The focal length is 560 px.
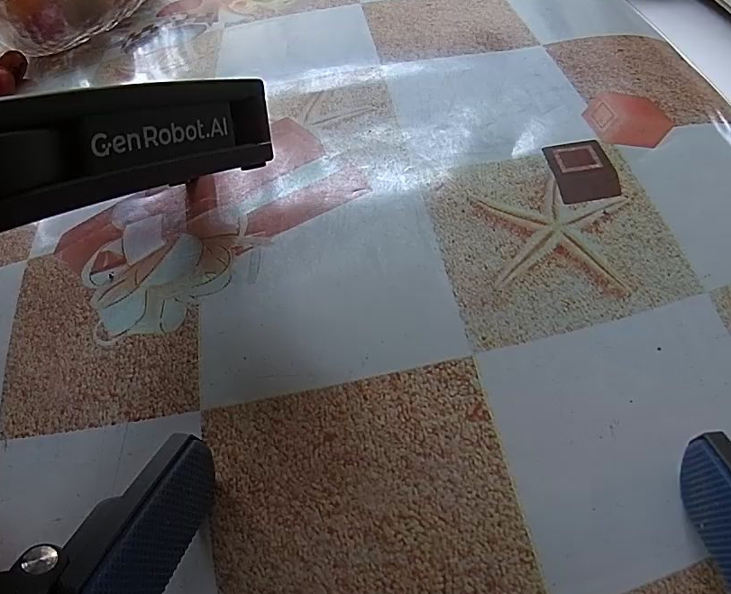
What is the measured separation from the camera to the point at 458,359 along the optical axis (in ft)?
0.424

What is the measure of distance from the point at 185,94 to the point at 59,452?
0.308ft

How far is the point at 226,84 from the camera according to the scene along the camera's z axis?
0.109 metres

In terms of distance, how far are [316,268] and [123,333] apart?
0.189 ft

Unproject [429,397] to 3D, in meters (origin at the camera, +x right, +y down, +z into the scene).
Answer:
(0.014, 0.023, 0.125)

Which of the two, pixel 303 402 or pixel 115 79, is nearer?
pixel 303 402

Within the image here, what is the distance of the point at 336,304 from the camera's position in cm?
14.2

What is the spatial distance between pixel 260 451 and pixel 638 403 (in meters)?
0.087

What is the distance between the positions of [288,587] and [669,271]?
0.403ft

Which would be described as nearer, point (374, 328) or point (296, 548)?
point (296, 548)

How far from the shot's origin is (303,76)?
0.205 metres

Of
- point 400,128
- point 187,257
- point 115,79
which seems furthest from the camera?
point 115,79

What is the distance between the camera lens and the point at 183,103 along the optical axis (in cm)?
10.1

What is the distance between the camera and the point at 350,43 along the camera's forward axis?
216mm

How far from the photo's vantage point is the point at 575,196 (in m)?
0.154

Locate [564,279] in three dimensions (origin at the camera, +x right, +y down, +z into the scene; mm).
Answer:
(51, -4, 138)

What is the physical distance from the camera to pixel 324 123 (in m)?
0.185

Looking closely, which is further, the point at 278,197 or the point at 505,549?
the point at 278,197

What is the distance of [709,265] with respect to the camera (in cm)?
13.2

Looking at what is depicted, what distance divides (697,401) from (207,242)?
0.139 metres

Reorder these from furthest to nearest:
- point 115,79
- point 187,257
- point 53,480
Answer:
point 115,79, point 187,257, point 53,480

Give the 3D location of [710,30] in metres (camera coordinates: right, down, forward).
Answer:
(0.936, -0.752, 1.196)

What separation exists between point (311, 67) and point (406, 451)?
0.514 feet
